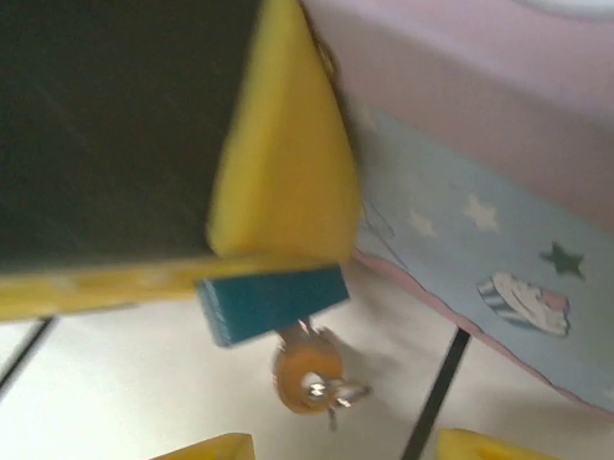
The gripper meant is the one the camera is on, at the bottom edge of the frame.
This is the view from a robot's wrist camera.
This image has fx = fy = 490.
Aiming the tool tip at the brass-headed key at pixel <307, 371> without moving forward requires 0.007 metres to the left and 0.018 metres up.
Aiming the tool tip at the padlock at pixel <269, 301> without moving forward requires 0.012 metres to the left and 0.034 metres up.
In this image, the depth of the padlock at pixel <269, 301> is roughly 0.077 metres.
